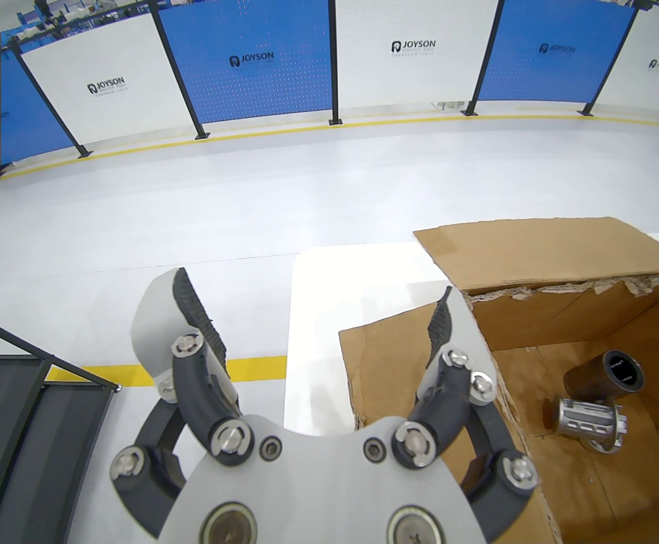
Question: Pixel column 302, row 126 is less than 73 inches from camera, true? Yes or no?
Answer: No.

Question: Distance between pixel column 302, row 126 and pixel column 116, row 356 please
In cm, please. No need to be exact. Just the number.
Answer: 256

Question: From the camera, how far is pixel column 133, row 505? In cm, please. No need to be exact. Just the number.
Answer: 6

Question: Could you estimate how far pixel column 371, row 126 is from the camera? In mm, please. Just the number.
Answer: 2460

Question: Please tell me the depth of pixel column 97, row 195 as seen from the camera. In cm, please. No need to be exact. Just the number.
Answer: 194

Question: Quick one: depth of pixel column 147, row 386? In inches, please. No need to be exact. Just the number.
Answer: 39

